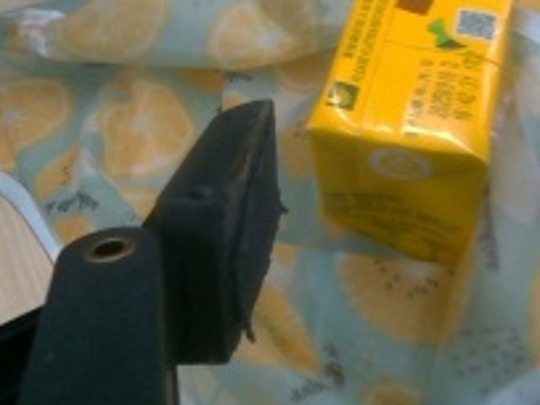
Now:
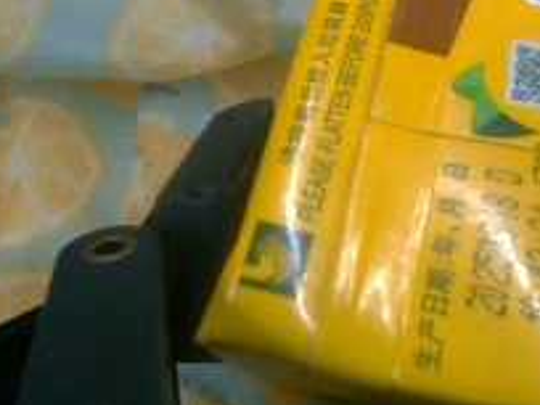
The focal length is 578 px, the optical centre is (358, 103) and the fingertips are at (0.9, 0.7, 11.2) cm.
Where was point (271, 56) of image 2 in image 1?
[316, 53]
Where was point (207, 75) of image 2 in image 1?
[271, 66]
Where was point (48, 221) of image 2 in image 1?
[162, 160]
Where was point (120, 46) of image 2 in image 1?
[215, 44]
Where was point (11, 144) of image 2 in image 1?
[135, 110]
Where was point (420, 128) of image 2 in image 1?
[410, 45]
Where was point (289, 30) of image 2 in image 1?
[331, 32]
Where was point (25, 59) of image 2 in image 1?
[150, 52]
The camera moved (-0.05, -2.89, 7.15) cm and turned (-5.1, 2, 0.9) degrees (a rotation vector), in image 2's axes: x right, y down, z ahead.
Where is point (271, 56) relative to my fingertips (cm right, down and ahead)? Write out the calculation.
Match in image 1: (316, 53)
Lens distortion: small
Corrected for the turn = (316, 53) rotated by (5.1, -2, -0.9) degrees = (294, 1)
Parallax in y = 1 - 56 = -55 px
Pixels from centre = 1 - 103 = -102 px
Depth = (focal length * move down - pixels from centre * move ahead) / parallax = (578 * (-2.89) - (-102) * 7.15) / (-55) = (-1670.42 - (-729.3)) / (-55) = -941.12 / (-55) = 17.1 cm
Right of the camera = (x - centre x) * depth / focal length = (271 - 358) * 17.1 / 578 = -2.6 cm
Down from the camera = (y - centre y) * depth / focal length = (56 - 103) * 17.1 / 578 = -1.4 cm
From the fingertips = (right, down, depth) - fingertips = (-2.6, -1.4, 17.1) - (0.9, 0.7, 11.2) = (-3.5, -2.1, 5.9) cm
Would the fingertips close on that exact spot? no
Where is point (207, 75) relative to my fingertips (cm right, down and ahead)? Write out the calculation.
Match in image 1: (271, 66)
Lens distortion: small
Corrected for the turn = (271, 66) rotated by (5.1, -2, -0.9) degrees = (248, 15)
Parallax in y = 15 - 75 = -60 px
Pixels from centre = 15 - 103 = -88 px
Depth = (focal length * move down - pixels from centre * move ahead) / parallax = (578 * (-2.89) - (-88) * 7.15) / (-60) = (-1670.42 - (-629.2)) / (-60) = -1041.22 / (-60) = 17.4 cm
Right of the camera = (x - centre x) * depth / focal length = (207 - 358) * 17.4 / 578 = -4.5 cm
Down from the camera = (y - centre y) * depth / focal length = (75 - 103) * 17.4 / 578 = -0.8 cm
From the fingertips = (right, down, depth) - fingertips = (-4.5, -0.8, 17.4) - (0.9, 0.7, 11.2) = (-5.4, -1.5, 6.2) cm
Would the fingertips close on that exact spot? no
